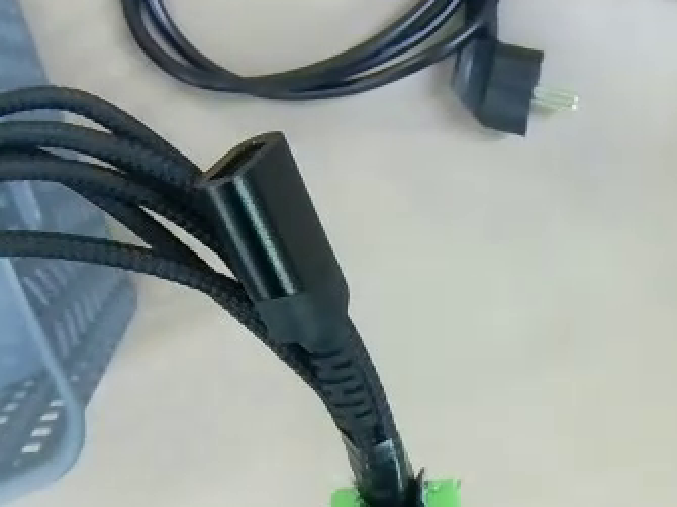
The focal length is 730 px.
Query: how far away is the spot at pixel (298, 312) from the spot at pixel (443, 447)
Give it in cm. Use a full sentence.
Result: The spot at pixel (443, 447) and the spot at pixel (298, 312) are 25.9 cm apart.
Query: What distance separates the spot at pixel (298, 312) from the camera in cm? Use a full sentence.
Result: The picture puts the spot at pixel (298, 312) at a depth of 11.5 cm.
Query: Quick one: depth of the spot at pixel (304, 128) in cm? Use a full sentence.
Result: The distance from the camera to the spot at pixel (304, 128) comes out to 32.0 cm.
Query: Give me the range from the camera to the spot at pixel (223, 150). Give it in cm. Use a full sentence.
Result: The spot at pixel (223, 150) lies at roughly 32.1 cm from the camera.
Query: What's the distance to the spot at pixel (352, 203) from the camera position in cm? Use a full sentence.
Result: Relative to the camera, the spot at pixel (352, 203) sits at a depth of 32.7 cm.
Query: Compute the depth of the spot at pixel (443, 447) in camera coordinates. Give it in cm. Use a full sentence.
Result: From the viewpoint of this photo, the spot at pixel (443, 447) is 35.2 cm away.
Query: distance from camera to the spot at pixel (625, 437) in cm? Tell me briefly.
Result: The depth of the spot at pixel (625, 437) is 35.4 cm.
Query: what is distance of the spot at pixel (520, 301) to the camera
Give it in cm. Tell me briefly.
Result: The spot at pixel (520, 301) sits 33.8 cm from the camera.
